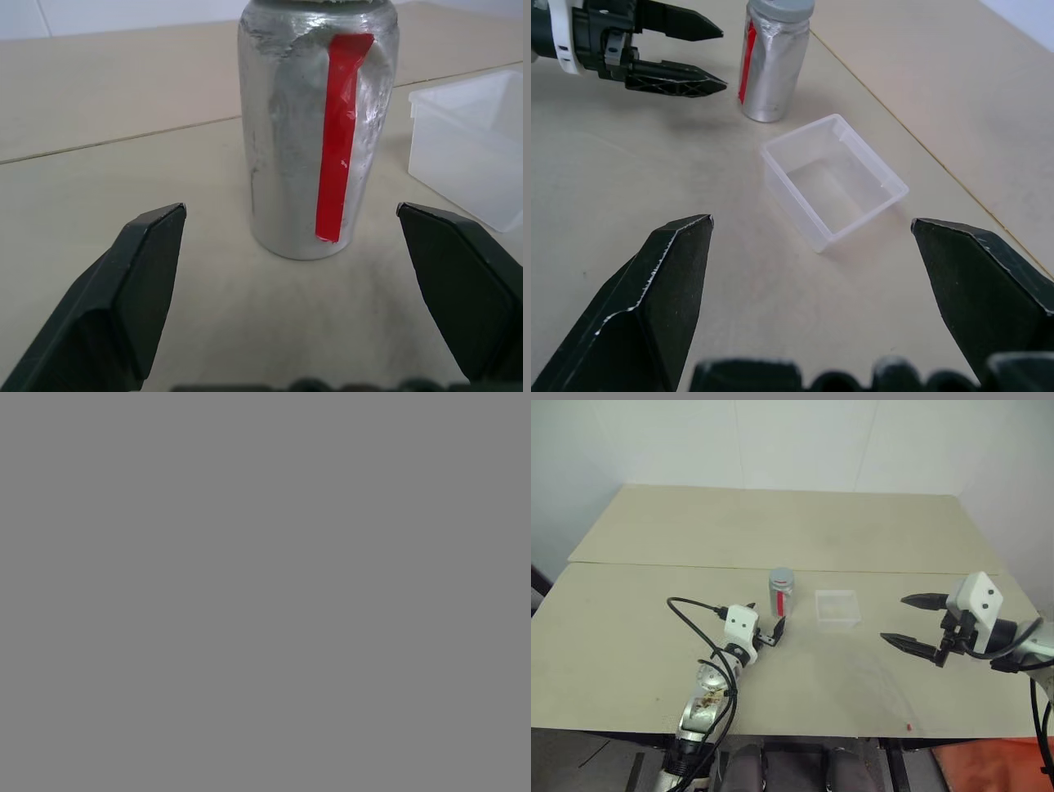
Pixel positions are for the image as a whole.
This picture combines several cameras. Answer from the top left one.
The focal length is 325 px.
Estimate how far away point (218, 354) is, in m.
0.109
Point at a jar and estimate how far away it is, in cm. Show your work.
Location: (314, 139)
Edge pixels: (243, 130), (381, 130)
Apparent span = 381 - 243 = 138 px
True span ≈ 5.0 cm
Distance from the camera = focal length × true span / apparent span = 325 × 5.0 / 138 = 11.8 cm
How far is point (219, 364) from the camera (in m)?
0.107
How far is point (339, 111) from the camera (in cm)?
10.3
